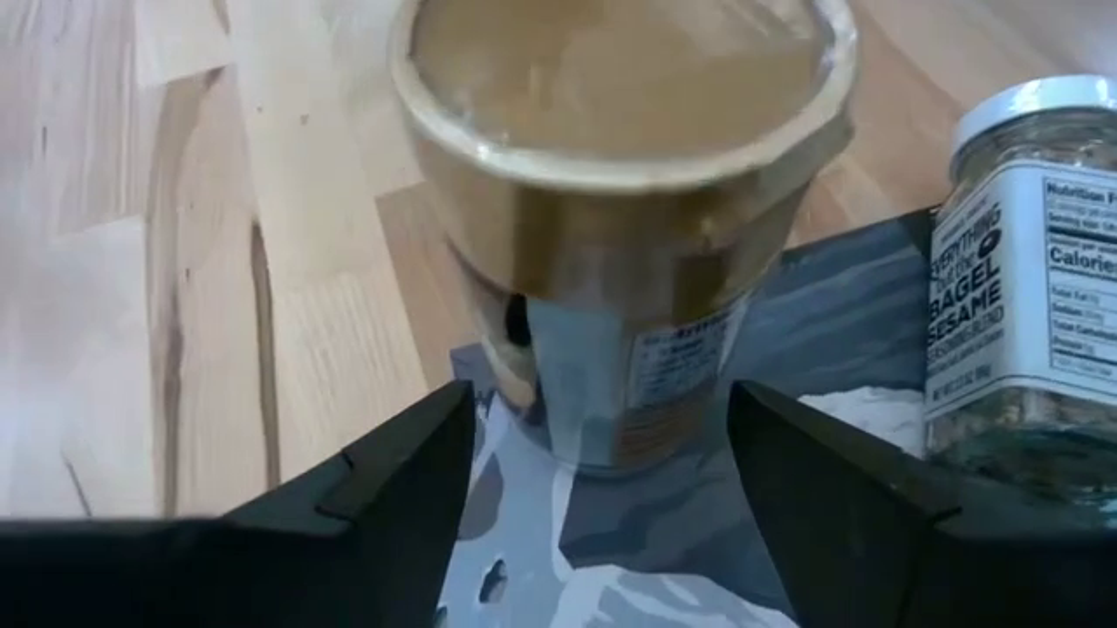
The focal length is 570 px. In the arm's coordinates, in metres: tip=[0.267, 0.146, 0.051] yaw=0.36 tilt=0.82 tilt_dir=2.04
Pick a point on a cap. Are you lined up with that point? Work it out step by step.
Cap: pixel (1084, 89)
Spot straight below the gripper: (607, 409)
Gap right in the image ~ 0.131 m
Gap up in the image ~ 0.091 m
Image right, in the arm's axes = (cos(yaw), sin(yaw)) = (cos(0.36), sin(0.36)) = (0.936, 0.352)
Image up, in the arm's axes = (-sin(yaw), cos(yaw)) = (-0.352, 0.936)
Move = gap right * image right + gap up * image up = 0.131 * (0.936, 0.352) + 0.091 * (-0.352, 0.936) = (0.091, 0.131) m
New position = tip + move = (0.267, 0.146) + (0.091, 0.131) = (0.358, 0.277) m
Length of the move = sqrt(0.091**2 + 0.131**2) = 0.160 m
Lined up (within 0.02 m)? 0.160 >= 0.02, so no
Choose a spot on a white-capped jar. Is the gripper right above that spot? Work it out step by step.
White-capped jar: pixel (1021, 328)
Spot straight below the gripper: (607, 409)
Gap right in the image ~ 0.094 m
Gap up in the image ~ 0.022 m
Image right, in the arm's axes = (cos(yaw), sin(yaw)) = (cos(0.36), sin(0.36)) = (0.936, 0.352)
Image up, in the arm's axes = (-sin(yaw), cos(yaw)) = (-0.352, 0.936)
Move = gap right * image right + gap up * image up = 0.094 * (0.936, 0.352) + 0.022 * (-0.352, 0.936) = (0.080, 0.054) m
New position = tip + move = (0.267, 0.146) + (0.080, 0.054) = (0.347, 0.200) m
Length of the move = sqrt(0.080**2 + 0.054**2) = 0.097 m
Lined up (within 0.02 m)? 0.097 >= 0.02, so no
